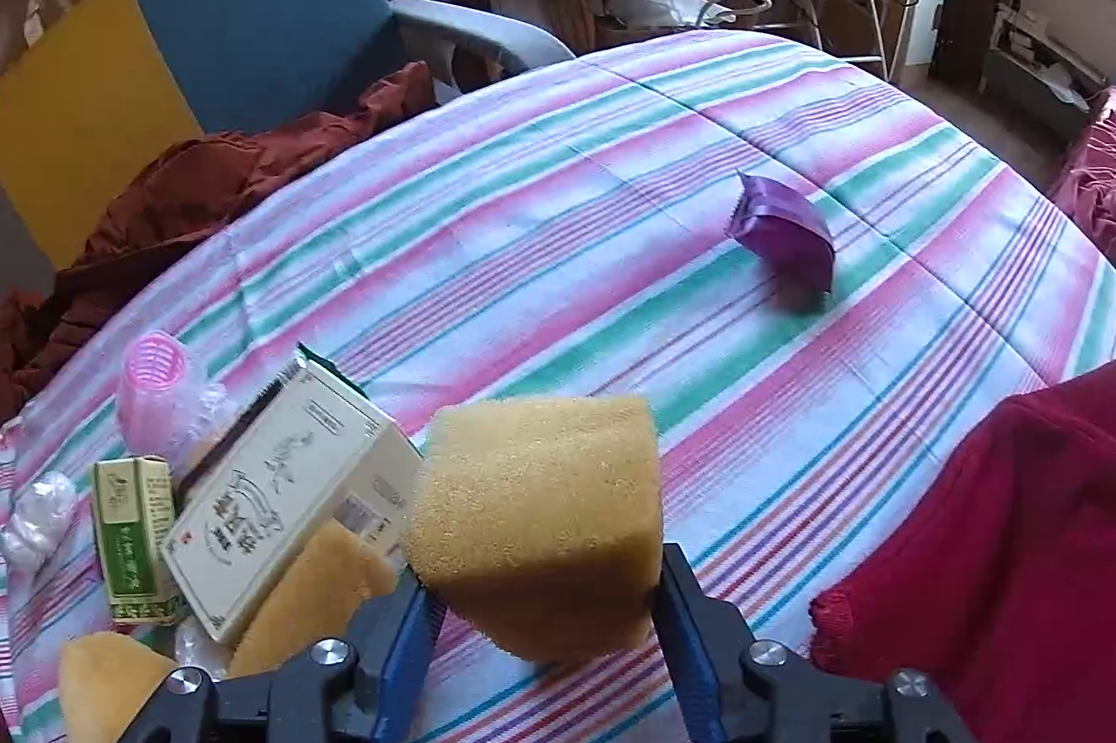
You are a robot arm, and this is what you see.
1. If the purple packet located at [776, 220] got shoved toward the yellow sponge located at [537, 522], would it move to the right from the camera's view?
no
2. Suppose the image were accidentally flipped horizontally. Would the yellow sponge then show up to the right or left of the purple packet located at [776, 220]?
right
